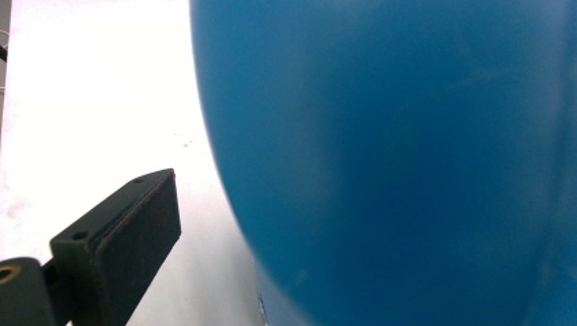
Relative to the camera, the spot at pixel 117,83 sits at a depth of 25 cm.
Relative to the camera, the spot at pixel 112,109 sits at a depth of 23 cm.
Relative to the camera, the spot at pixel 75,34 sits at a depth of 29 cm.
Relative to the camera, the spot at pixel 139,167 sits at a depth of 20 cm.
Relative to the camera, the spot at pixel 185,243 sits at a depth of 18 cm.
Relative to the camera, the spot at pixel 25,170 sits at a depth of 20 cm.
